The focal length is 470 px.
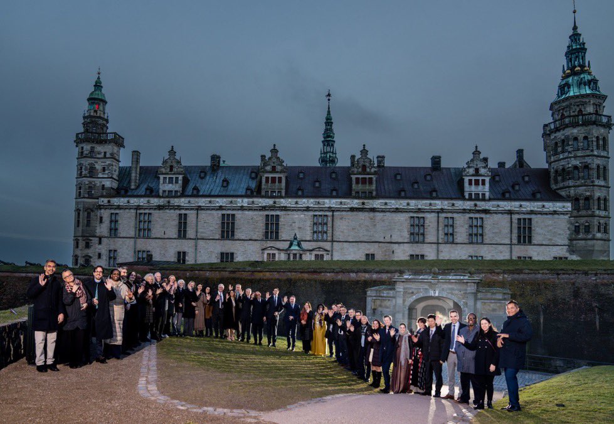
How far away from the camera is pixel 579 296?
84.2ft

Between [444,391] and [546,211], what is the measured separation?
3025 centimetres

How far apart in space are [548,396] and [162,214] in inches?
1394

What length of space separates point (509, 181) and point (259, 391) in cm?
3799

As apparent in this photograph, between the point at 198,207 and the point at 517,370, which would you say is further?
the point at 198,207

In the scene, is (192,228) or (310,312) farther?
(192,228)

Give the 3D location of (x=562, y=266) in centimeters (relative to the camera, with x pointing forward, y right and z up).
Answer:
(2653, 1451, -307)

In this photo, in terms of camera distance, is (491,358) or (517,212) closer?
(491,358)

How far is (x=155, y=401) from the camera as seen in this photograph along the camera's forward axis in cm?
845

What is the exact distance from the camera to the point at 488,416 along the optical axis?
938cm

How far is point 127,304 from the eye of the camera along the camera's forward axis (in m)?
12.0

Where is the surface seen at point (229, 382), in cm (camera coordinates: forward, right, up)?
(1015, -168, -369)

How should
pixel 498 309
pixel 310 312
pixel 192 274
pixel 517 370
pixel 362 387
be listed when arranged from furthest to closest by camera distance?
1. pixel 192 274
2. pixel 498 309
3. pixel 310 312
4. pixel 362 387
5. pixel 517 370

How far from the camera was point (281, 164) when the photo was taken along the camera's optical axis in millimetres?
41500

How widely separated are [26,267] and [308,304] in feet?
80.3

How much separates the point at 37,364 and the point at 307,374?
6438 millimetres

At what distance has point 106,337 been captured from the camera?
10.9 m

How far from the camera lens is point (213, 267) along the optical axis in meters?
31.2

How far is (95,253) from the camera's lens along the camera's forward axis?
41719 mm

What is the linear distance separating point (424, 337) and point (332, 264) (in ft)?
59.8

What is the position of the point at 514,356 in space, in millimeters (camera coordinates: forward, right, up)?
(9766, 4342, -3017)

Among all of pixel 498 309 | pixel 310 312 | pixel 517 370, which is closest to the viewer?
pixel 517 370

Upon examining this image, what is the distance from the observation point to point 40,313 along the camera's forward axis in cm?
998
